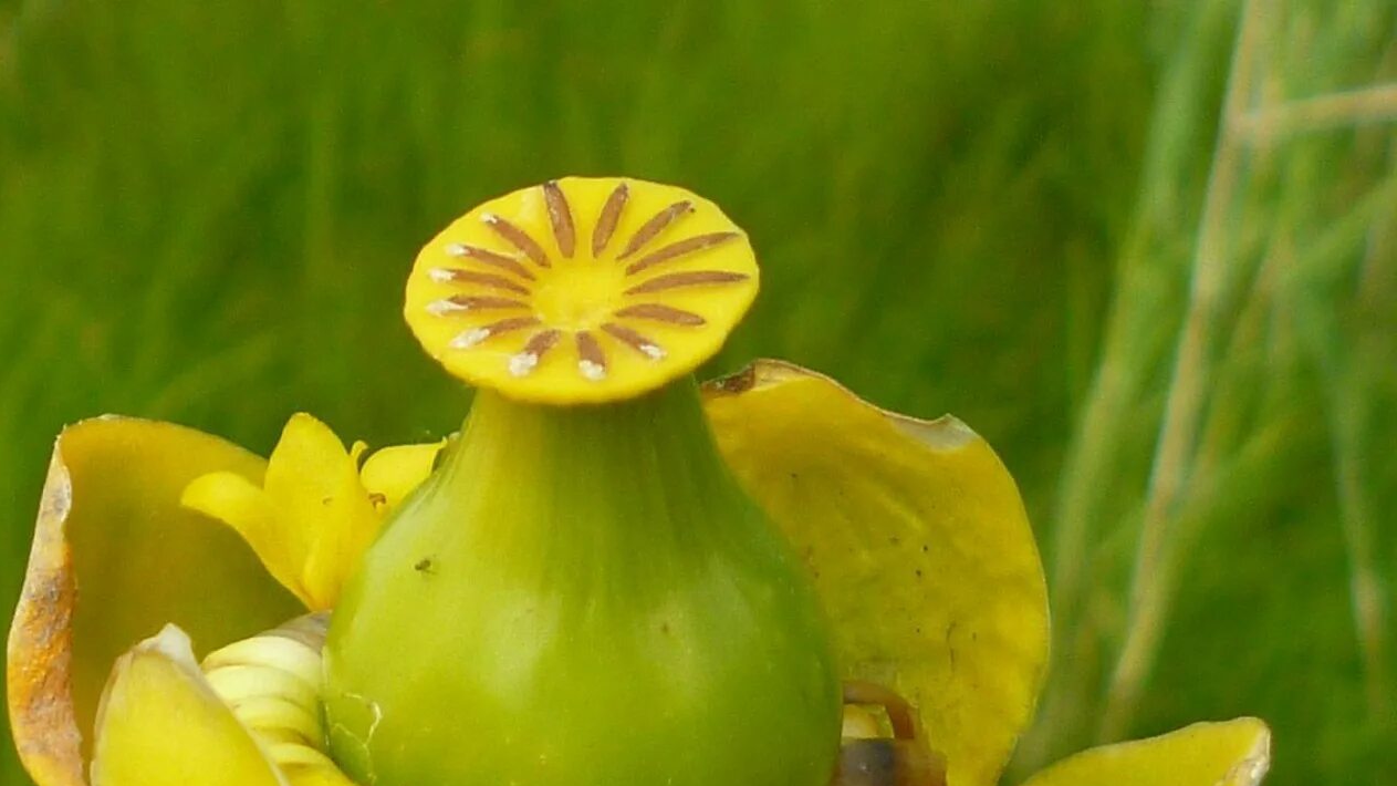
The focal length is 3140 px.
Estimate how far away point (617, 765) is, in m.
0.115
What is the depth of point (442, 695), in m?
0.116
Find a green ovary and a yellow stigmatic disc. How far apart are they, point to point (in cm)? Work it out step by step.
Green ovary: pixel (588, 660), depth ≈ 11.5 cm
Yellow stigmatic disc: pixel (581, 290), depth ≈ 11.8 cm
Gap across the image ≈ 1.4 cm
Depth gap = 11.8 - 11.5 = 0.3 cm
Straight-line distance = √(gap across the image² + depth gap²) = √(1.4² + 0.3²) = 1.4 cm
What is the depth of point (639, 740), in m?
0.115
